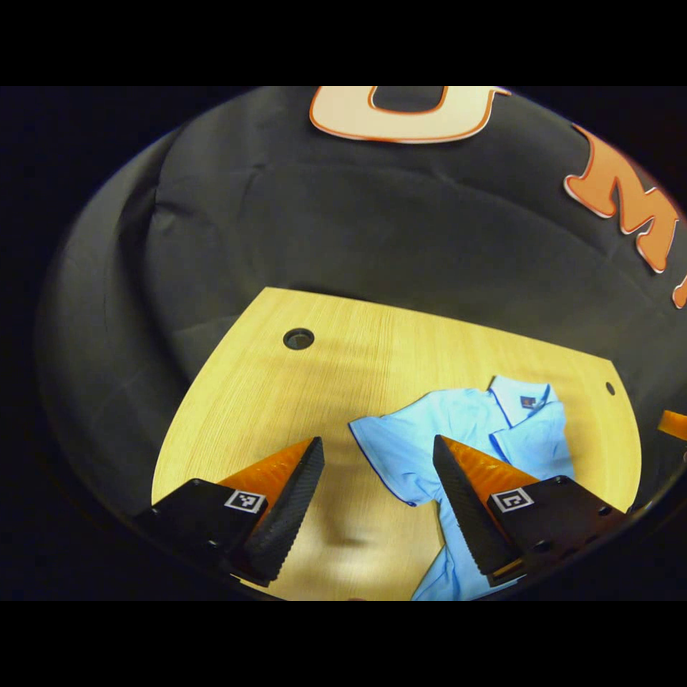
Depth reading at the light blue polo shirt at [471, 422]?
28.1cm.
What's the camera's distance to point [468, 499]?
6.4cm.
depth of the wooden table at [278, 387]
32.6cm.
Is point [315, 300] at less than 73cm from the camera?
Yes.
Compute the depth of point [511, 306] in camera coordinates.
38.1cm.
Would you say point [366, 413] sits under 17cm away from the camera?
No.
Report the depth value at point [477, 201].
23.9cm.
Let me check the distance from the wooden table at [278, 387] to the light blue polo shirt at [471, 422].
29.5cm.
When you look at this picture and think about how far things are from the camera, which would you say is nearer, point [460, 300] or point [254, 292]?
Point [460, 300].
